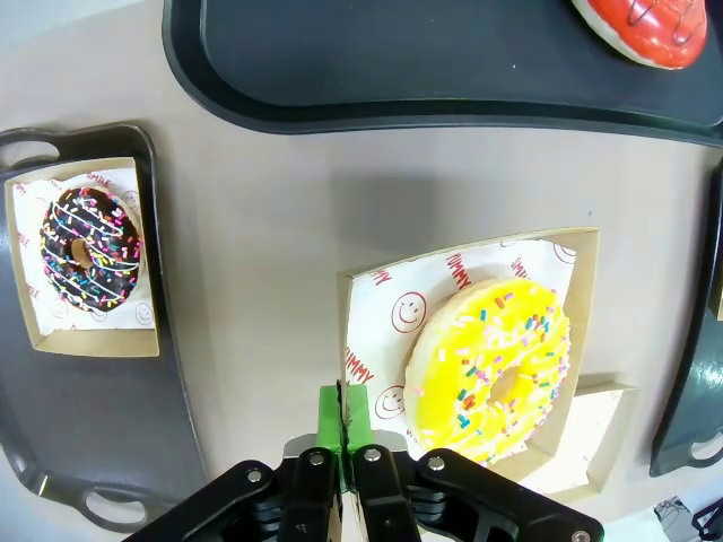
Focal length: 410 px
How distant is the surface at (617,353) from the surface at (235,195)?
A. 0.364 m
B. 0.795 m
A. 0.364 m
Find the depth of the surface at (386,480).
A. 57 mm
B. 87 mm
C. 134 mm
B. 87 mm
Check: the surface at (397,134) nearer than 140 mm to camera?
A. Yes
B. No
B. No
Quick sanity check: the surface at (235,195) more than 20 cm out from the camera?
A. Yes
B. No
A. Yes
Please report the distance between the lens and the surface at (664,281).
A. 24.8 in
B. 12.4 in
B. 12.4 in
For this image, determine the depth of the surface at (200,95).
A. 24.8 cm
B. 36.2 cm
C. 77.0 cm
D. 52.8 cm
A. 24.8 cm
